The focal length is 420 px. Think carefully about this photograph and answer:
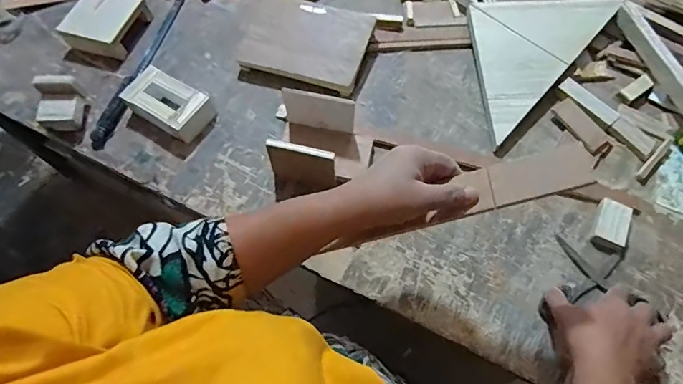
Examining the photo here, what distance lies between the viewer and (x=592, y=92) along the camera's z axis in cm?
62.1

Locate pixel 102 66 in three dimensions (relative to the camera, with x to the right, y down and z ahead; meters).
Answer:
(-0.370, -0.195, 0.673)

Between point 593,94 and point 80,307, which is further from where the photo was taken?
point 593,94

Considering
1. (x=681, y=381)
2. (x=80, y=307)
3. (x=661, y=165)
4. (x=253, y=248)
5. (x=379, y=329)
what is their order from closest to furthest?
1. (x=80, y=307)
2. (x=253, y=248)
3. (x=681, y=381)
4. (x=661, y=165)
5. (x=379, y=329)

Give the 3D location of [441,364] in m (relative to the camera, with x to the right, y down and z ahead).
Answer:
(0.260, 0.445, 1.094)

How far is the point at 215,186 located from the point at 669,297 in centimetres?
58.7

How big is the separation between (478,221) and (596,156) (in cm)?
20.1

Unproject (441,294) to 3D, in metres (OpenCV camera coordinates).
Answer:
(0.121, 0.123, 0.508)

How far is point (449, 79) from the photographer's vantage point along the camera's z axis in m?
0.641

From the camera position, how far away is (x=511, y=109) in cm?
58.8

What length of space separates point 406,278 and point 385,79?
30.2 cm

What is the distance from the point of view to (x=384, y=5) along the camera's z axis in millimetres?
707

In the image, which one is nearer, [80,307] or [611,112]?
[80,307]

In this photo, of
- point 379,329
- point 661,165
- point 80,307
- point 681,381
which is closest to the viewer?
point 80,307

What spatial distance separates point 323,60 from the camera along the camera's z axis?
62.7cm

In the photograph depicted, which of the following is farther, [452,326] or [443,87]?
[443,87]

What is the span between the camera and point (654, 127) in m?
0.596

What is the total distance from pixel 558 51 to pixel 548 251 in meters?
0.315

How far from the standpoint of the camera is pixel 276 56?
64.2cm

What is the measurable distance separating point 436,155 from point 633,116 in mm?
423

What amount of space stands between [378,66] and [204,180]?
1.015 ft

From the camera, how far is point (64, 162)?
1566mm

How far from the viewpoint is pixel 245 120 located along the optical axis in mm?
622
